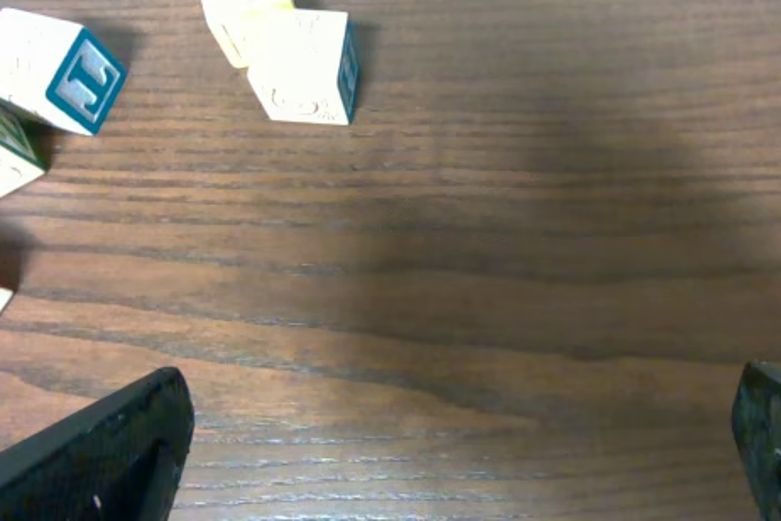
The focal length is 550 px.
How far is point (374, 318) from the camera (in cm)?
18.6
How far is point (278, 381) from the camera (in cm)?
17.8
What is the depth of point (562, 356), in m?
0.183
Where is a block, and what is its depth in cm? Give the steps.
Pixel: (41, 63)
Edges: (22, 114), (75, 23)
Size in pixels = sqrt((75 - 22)^2 + (114 - 23)^2) = 105 px
Actual size: about 3.7 cm
Distance from the camera = focal length * actual size / size in pixels = 550 * 3.7 / 105 = 19.4 cm
